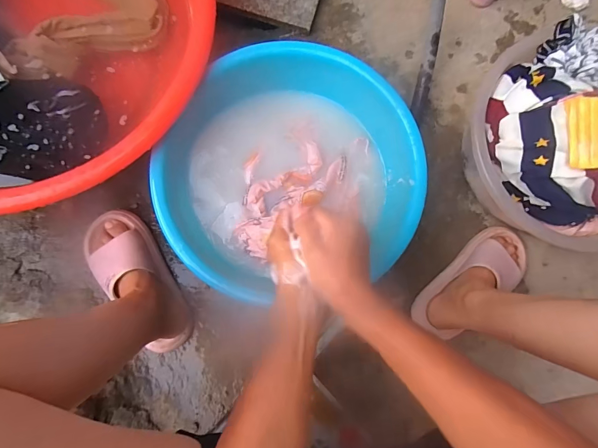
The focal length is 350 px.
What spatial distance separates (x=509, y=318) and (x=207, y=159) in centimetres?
50.0

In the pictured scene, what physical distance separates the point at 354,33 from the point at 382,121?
26.6 cm

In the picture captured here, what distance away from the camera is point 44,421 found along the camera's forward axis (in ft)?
0.765

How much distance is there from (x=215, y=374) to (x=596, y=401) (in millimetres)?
519

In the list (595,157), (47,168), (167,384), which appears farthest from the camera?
(167,384)

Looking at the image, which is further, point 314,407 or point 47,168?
point 314,407

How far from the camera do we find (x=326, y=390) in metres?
0.613

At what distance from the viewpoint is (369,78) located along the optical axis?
555mm

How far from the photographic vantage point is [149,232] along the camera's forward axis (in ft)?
2.055

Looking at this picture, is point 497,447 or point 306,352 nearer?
point 497,447

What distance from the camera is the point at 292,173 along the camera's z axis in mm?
608

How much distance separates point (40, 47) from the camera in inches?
22.70

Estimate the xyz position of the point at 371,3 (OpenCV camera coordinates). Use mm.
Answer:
(151, -459, 730)

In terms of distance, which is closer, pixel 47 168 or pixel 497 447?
pixel 497 447

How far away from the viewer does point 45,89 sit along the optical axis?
0.563 metres

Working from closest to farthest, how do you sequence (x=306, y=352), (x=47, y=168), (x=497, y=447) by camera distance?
(x=497, y=447) < (x=306, y=352) < (x=47, y=168)

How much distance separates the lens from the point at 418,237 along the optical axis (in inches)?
25.88

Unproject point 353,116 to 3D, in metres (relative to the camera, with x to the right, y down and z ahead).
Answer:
(0.094, -0.186, 0.607)

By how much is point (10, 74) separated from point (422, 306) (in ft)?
2.573

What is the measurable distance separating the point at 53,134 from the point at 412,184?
0.562 meters

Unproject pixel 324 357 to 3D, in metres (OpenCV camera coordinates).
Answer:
(0.045, 0.238, 0.626)

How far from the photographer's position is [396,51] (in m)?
0.717

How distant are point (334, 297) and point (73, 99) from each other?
0.528 metres
